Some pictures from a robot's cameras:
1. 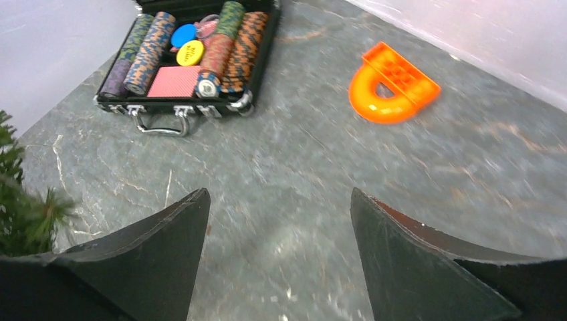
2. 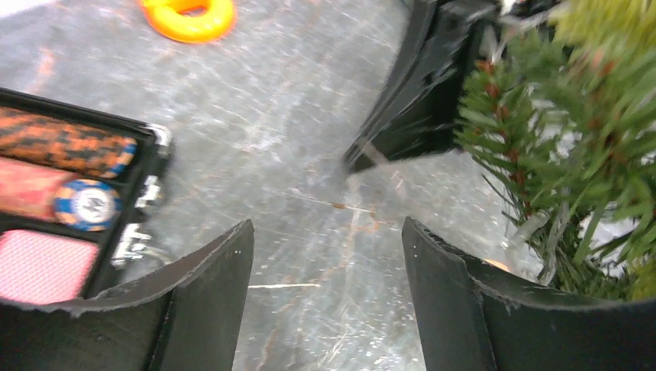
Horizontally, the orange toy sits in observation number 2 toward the left.
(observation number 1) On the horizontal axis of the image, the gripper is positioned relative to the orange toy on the left.
